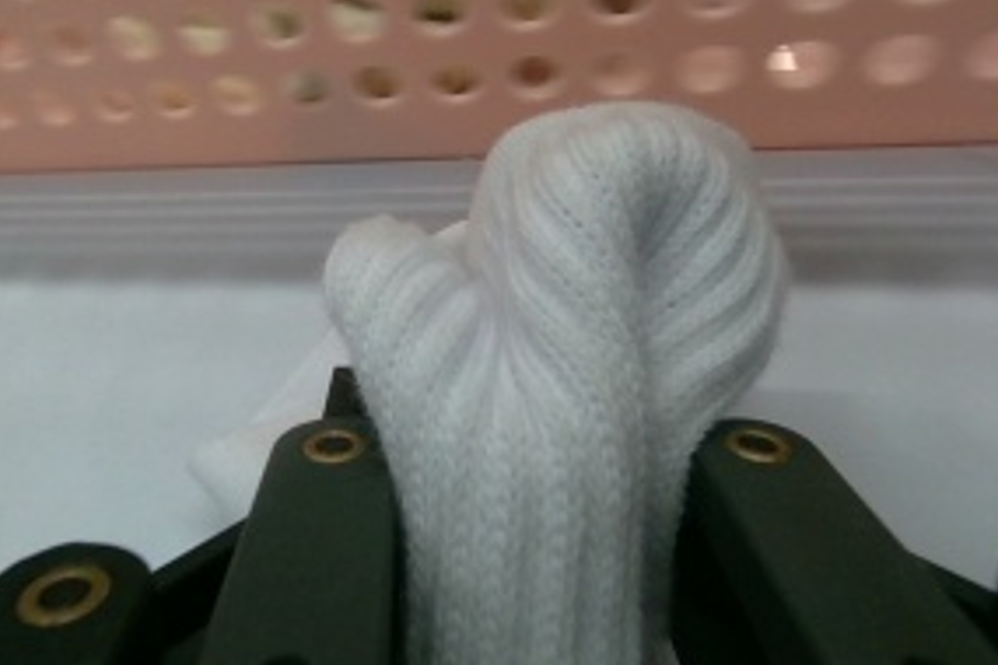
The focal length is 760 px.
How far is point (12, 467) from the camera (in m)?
0.137
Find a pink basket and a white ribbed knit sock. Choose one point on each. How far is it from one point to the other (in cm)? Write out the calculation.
Pink basket: at (92, 15), depth ≈ 14.0 cm
White ribbed knit sock: at (558, 334), depth ≈ 7.6 cm
Gap in the image plane ≈ 9.4 cm
Depth gap = 14.0 − 7.6 = 6.4 cm
Straight-line distance = √(gap in the image plane² + depth gap²) = √(9.4² + 6.4²) = 11.4 cm
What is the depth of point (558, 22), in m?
0.127
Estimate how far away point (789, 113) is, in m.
0.136
